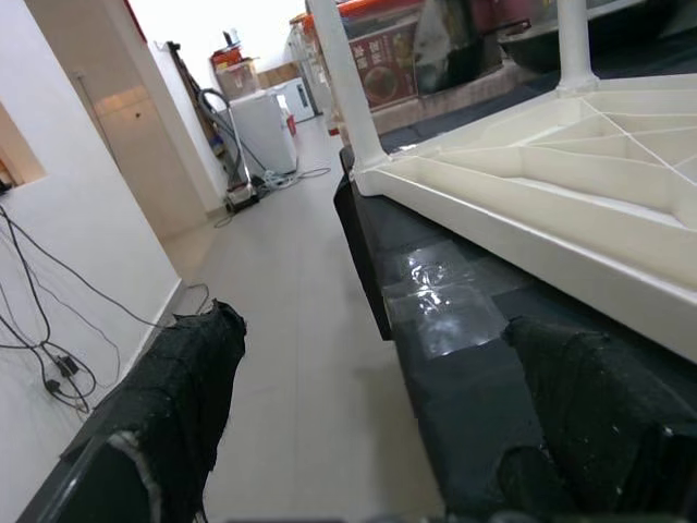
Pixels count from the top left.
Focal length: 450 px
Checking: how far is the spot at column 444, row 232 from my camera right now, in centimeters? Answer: 41.2 centimeters
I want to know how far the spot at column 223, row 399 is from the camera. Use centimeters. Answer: 9.3 centimeters
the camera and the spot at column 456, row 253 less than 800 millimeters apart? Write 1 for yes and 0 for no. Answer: 1
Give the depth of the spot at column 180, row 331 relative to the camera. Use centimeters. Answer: 8.9 centimeters
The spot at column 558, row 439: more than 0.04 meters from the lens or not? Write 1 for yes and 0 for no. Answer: 1
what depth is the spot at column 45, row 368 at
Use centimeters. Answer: 127.8 centimeters
